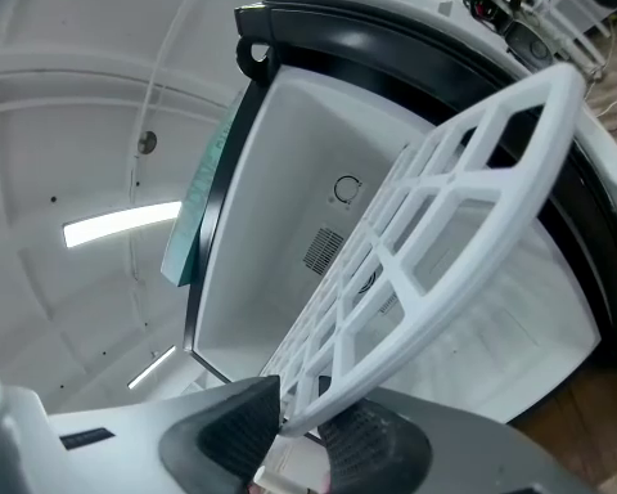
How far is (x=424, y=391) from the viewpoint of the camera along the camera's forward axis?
0.284 metres

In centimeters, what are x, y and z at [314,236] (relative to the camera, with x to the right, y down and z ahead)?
(1.1, -2.1, 37.3)

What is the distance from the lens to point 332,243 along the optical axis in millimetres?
368

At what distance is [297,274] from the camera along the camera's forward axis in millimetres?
400

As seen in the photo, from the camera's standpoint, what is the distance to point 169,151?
2.106 metres

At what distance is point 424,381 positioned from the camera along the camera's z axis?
0.302 metres

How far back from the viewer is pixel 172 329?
4.056 m

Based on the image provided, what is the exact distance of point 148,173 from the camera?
2013 mm

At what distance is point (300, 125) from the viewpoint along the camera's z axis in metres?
0.186

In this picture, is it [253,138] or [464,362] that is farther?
[464,362]

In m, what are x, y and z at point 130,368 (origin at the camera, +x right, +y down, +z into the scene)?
(-4.122, 2.618, 2.894)

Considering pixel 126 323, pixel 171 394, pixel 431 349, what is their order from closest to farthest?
1. pixel 431 349
2. pixel 126 323
3. pixel 171 394

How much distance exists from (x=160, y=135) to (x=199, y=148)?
2.249ft

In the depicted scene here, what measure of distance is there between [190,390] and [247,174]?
5577 millimetres

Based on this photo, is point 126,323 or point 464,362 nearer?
point 464,362

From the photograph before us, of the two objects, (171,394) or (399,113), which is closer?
(399,113)

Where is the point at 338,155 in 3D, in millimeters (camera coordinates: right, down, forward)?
(49, -151, 309)

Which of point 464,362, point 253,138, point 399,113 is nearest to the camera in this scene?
point 399,113

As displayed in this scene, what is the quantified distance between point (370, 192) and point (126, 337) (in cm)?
481.6

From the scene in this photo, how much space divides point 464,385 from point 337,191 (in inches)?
15.76

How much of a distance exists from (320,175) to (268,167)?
16.1cm

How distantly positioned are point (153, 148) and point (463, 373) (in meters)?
2.182

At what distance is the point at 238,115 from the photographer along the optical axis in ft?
0.493
